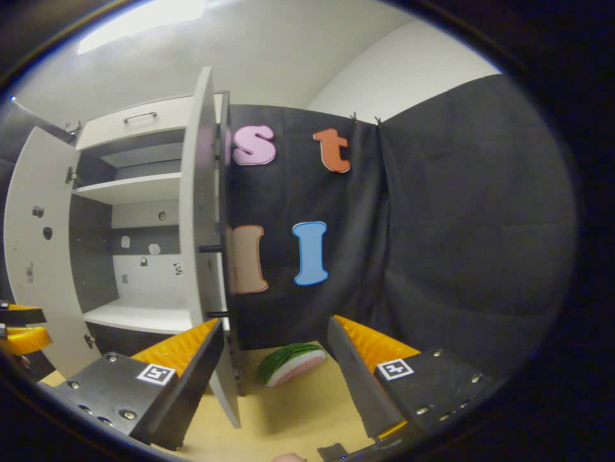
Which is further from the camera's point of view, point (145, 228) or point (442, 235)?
point (442, 235)

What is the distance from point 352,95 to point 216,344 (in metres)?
1.906

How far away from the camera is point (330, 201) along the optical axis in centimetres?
94.5

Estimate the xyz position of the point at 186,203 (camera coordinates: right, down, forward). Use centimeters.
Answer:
(-13.3, -3.7, 19.8)

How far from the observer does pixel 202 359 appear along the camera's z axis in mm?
82

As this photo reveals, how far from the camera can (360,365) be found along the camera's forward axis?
79 millimetres

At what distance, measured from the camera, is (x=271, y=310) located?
85.2cm

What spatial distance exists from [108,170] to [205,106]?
0.644 metres

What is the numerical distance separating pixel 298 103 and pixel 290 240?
2.212 meters

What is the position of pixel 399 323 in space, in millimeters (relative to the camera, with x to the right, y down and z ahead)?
(496, 521, 890)

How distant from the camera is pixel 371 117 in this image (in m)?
1.174

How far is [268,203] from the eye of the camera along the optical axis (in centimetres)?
83.7

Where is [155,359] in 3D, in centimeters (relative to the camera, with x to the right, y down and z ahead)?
(-7.5, 7.7, 6.5)

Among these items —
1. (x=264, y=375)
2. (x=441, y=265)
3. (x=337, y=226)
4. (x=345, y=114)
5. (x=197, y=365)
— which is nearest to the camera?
(x=197, y=365)

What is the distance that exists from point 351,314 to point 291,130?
43.21 inches

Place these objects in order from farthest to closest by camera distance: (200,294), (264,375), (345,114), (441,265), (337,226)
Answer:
(345,114) → (337,226) → (441,265) → (264,375) → (200,294)

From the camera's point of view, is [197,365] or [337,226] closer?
[197,365]

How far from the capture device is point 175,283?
2.113ft

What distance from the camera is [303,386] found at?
560 millimetres

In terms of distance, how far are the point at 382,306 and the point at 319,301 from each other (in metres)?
0.395

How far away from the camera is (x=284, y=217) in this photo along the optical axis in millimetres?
863

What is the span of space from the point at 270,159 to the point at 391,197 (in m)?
0.653

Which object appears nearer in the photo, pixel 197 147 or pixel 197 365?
pixel 197 365
